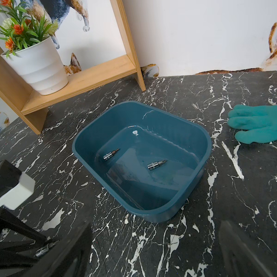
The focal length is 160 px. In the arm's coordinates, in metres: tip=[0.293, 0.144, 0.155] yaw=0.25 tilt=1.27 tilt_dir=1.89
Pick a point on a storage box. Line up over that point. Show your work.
Storage box: at (151, 215)
Going straight down, the gripper lands at: (182, 271)
Offset right in the image ≈ -0.024 m
Offset up in the image ≈ 0.041 m
Image right, in the arm's axes = (cos(yaw), sin(yaw)) = (cos(0.25), sin(0.25)) = (0.969, 0.247)
Image up, in the arm's axes = (-sin(yaw), cos(yaw)) = (-0.247, 0.969)
Move = offset right × image right + offset up × image up = -0.024 × (0.969, 0.247) + 0.041 × (-0.247, 0.969) = (-0.033, 0.034) m
New position = tip + move = (0.293, 0.144) + (-0.033, 0.034) = (0.260, 0.178) m
Length of the move = √((-0.033)² + 0.034²) = 0.047 m
Already lined up (within 0.02 m)? 0.047 ≥ 0.02, so no
